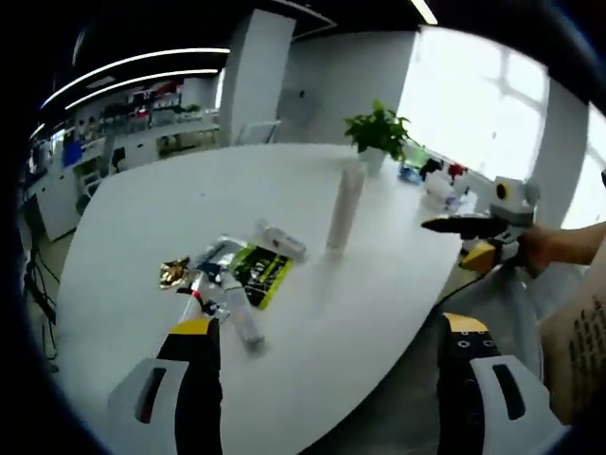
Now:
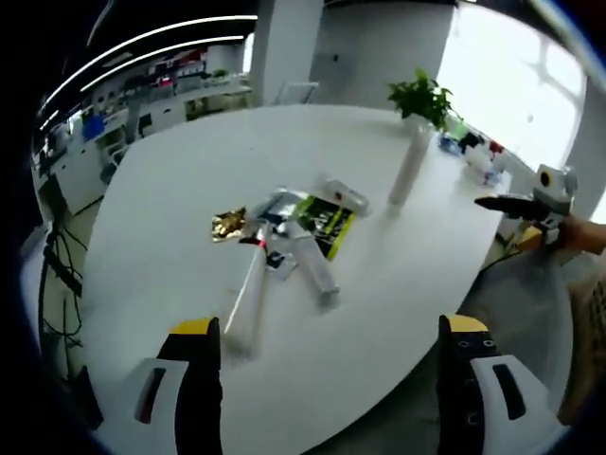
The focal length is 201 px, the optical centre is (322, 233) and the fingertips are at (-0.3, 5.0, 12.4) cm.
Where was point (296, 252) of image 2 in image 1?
[228, 302]
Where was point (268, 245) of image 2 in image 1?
[202, 294]
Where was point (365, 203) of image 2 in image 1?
[302, 249]
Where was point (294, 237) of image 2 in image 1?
[224, 288]
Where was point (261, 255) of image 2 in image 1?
[195, 304]
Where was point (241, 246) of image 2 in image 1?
[178, 296]
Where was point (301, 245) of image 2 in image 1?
[230, 296]
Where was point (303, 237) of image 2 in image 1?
[231, 288]
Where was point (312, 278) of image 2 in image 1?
[240, 327]
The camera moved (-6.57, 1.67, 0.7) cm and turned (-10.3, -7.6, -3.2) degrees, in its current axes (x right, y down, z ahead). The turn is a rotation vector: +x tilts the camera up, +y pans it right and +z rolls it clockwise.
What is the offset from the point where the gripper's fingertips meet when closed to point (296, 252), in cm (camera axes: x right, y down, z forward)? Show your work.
Same point in image 1: (228, 302)
Lens distortion: too large to triangulate
Depth: about 25.8 cm
Right of the camera = (x - centre x) * depth / focal length = (296 - 322) * 25.8 / 201 = -3.3 cm
Down from the camera = (y - centre y) * depth / focal length = (252 - 233) * 25.8 / 201 = 2.4 cm
Offset = (right, down, depth) - fingertips = (-3.3, 2.4, 25.8) - (-0.3, 5.0, 12.4) = (-3.0, -2.6, 13.4) cm
Between the fingers? no
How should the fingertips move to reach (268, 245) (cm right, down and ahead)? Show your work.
Same point in image 1: (202, 294)
Lens distortion: too large to triangulate
Depth: about 27.9 cm
Right of the camera: about -7.7 cm
Down from the camera: about 1.7 cm
Offset = (right, down, depth) - fingertips = (-7.7, 1.7, 27.9) - (-0.3, 5.0, 12.4) = (-7.4, -3.3, 15.5) cm
Between the fingers? no
